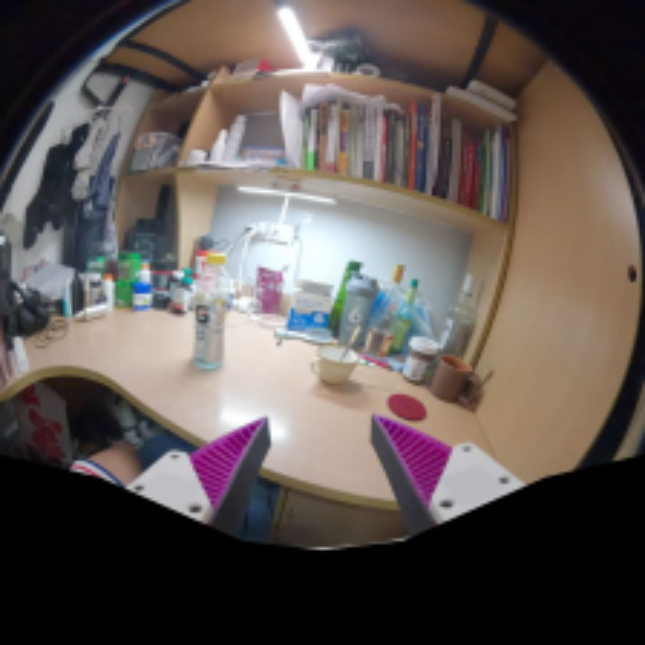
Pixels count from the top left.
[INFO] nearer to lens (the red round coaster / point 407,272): the red round coaster
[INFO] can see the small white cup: 1
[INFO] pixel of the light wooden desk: 274,390
